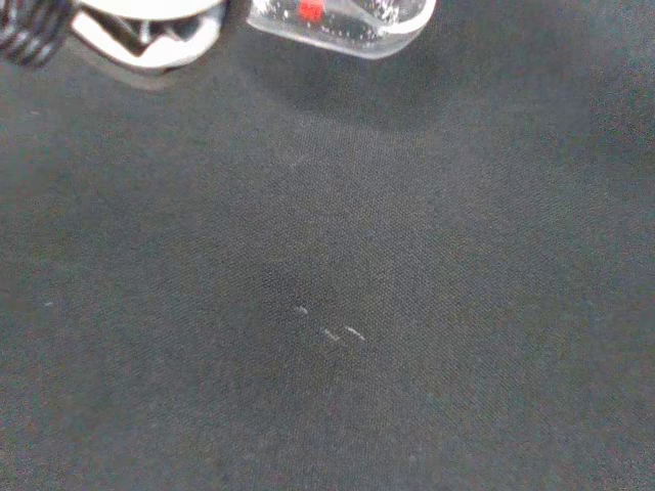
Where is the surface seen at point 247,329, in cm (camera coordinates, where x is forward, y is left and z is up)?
(16.1, 2.2, -2.2)

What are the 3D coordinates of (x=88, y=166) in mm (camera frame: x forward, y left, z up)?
(168, 64, 21)

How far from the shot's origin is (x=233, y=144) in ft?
0.572

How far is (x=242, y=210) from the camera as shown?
170mm

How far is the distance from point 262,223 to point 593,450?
105 millimetres

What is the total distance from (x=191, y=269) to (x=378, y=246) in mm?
50

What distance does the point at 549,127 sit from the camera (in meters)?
0.187

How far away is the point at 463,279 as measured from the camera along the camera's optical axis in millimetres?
172

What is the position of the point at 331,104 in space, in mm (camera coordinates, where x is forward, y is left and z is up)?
(181, 0, 41)

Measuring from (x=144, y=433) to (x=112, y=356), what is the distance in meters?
0.021

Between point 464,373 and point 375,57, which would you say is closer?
point 464,373

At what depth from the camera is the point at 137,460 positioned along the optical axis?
151mm

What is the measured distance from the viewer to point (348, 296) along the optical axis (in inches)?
6.57

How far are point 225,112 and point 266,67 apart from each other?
1.9 centimetres

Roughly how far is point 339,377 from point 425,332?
0.026m

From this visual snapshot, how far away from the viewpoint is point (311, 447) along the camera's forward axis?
0.511 feet

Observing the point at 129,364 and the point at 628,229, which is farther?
the point at 628,229

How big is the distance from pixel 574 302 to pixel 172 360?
109mm

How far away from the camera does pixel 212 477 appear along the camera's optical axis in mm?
151

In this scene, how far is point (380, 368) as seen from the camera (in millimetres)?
163

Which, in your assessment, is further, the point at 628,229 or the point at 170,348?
the point at 628,229
